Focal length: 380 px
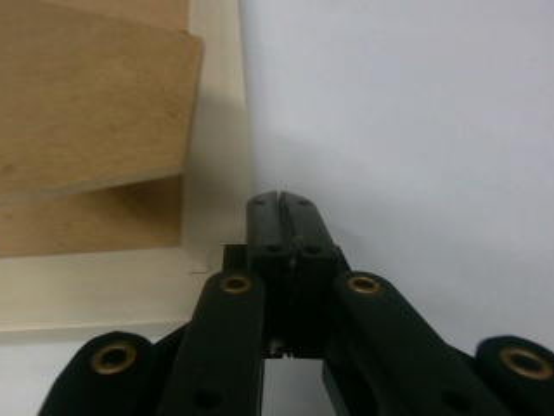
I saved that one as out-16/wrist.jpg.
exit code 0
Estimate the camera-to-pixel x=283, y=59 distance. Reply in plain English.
Pixel x=283, y=59 sits about 0.186 m away.
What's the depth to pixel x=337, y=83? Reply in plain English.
0.179 m from the camera.
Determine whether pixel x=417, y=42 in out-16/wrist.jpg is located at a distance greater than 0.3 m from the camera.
No
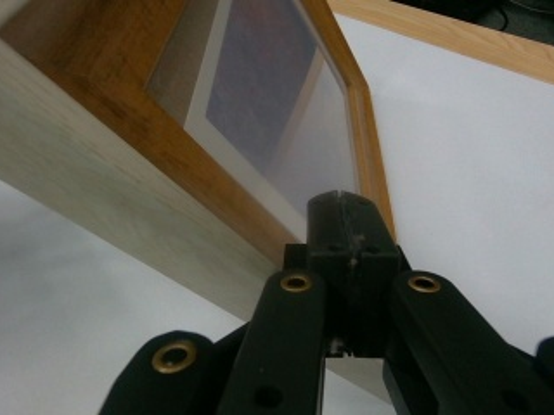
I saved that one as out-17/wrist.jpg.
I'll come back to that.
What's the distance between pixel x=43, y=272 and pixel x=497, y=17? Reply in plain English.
Close to 1.894 m.
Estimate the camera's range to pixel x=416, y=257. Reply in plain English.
I'd estimate 0.226 m.
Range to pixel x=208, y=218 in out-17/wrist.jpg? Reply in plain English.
Somewhere near 0.087 m.
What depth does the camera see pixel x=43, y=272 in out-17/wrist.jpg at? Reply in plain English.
I'd estimate 0.265 m.
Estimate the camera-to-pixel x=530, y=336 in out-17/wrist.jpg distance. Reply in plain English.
It's about 0.185 m away.
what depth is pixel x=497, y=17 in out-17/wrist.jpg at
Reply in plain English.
Approximately 1.543 m.
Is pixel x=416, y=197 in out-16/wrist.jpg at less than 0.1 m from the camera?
No
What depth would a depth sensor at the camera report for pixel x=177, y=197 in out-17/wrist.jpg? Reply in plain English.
It's roughly 0.083 m from the lens.
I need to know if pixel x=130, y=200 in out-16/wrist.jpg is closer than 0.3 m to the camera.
Yes
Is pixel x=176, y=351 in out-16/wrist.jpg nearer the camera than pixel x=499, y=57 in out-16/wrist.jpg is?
Yes
